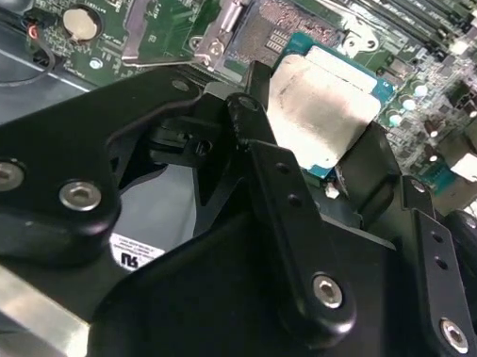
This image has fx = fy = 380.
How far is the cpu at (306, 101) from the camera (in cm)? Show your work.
Physical size ≈ 4.3 cm
Edge pixels: (270, 80), (361, 134)
Size in pixels = √((361 - 270)² + (134 - 80)²) = 106 px
Distance from the camera = focal length × physical size / size in pixels = 380 × 4.3 / 106 = 15.4 cm
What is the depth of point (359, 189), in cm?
14.1
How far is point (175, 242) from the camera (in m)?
0.199
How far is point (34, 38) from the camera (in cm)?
21.5
